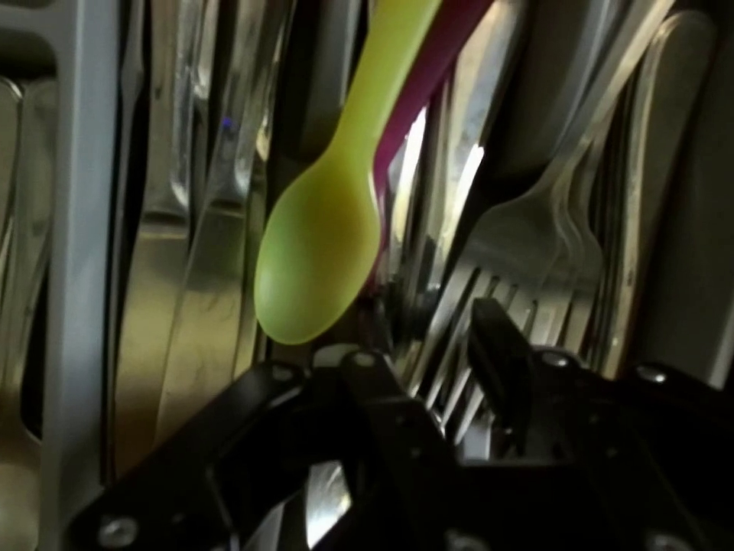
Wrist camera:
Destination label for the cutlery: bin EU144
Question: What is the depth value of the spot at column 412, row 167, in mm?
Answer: 168

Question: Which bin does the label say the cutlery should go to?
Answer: The cutlery should go to bin EU144.

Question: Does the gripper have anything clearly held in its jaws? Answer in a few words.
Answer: Nothing clearly held

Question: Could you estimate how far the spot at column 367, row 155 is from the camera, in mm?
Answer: 157

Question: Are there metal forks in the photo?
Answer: Yes, there are metal forks in the photo.

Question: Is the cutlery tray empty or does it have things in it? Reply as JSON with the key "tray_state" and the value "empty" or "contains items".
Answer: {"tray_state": "contains items"}

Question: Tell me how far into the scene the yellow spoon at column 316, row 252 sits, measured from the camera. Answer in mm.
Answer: 161

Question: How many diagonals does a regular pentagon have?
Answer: A regular pentagon has five diagonals.

